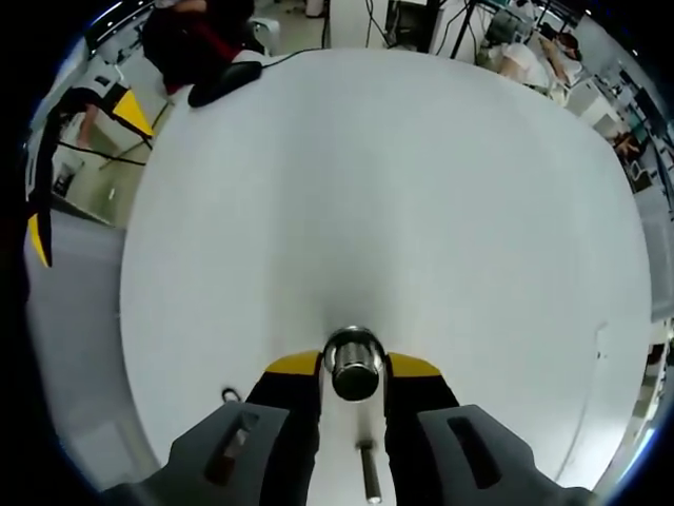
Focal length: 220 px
- Could you check which is nearer to the camera, point (516,377) or the large bolt near (355,364)?
- the large bolt near (355,364)
- Depth of point (363,142) from the viewer?
- 7 in
- For this image, determine the depth of point (509,173).
- 7 in
- Find the distance between point (257,229) and the camera.
- 6 in
- what's the real distance the large bolt near (355,364) to point (201,344)
- 5 in
- i need the depth for point (196,167)
- 7 in
- Where along the depth axis is point (201,344), counting from the camera?
- 6 in
- What's the camera depth reading for point (207,122)?
- 8 in
